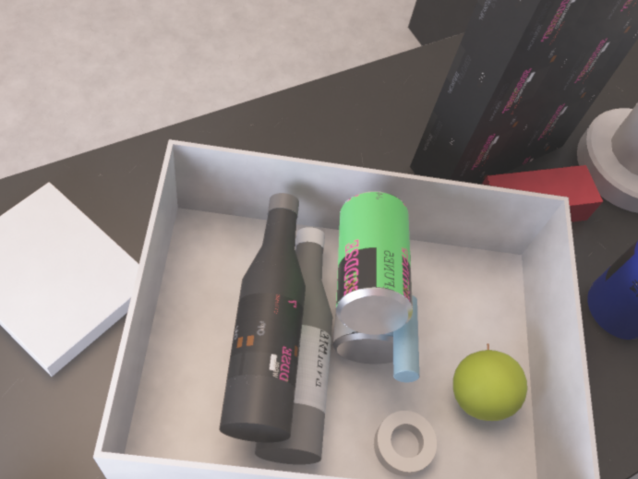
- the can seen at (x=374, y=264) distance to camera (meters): 0.61
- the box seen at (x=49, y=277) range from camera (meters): 0.71
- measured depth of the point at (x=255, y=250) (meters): 0.78
